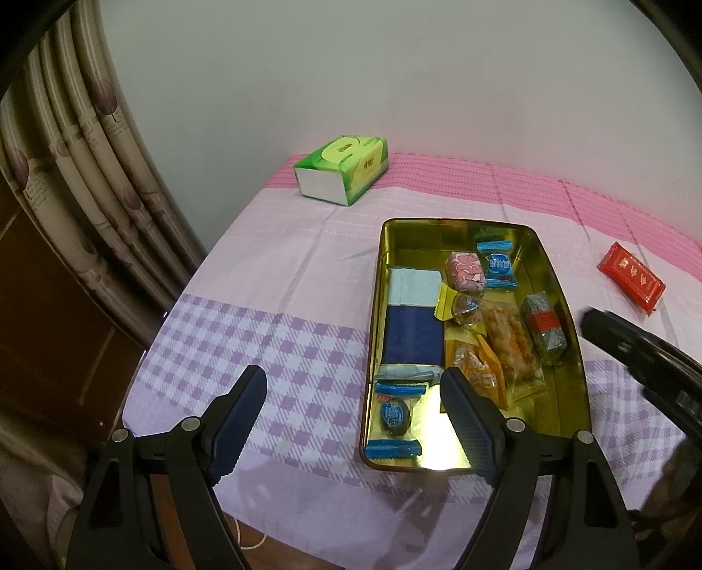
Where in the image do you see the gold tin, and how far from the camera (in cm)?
(562, 308), 18.9 cm

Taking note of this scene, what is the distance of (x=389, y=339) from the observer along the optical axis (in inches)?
9.05

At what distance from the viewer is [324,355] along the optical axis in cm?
24.6

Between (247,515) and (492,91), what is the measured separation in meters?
0.652

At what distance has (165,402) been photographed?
230 millimetres

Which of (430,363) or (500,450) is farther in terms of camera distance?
(430,363)

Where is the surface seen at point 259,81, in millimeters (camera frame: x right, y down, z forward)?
(-187, -440, 398)

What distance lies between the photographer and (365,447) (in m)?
0.163

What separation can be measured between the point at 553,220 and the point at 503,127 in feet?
0.653

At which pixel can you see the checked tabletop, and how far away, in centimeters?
[263, 280], 31.4 centimeters

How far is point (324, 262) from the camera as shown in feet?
1.040

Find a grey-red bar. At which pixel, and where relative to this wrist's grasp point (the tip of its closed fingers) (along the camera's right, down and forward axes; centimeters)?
(543, 329), offset (16.7, -0.6, 6.0)

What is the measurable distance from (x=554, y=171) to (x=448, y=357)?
466mm

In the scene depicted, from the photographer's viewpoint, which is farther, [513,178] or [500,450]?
[513,178]

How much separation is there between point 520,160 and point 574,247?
22.6cm

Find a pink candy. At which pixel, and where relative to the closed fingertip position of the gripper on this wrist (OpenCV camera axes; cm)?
[466,271], offset (11.4, -6.0, 12.0)

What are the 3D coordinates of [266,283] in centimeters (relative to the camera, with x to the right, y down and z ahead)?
(-10.1, -1.7, 31.1)

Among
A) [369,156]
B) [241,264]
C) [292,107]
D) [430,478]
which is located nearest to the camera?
[430,478]

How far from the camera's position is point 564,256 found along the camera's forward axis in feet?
0.908

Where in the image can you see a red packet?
[631,278]

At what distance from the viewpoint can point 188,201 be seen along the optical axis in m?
0.740

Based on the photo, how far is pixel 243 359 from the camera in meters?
0.253
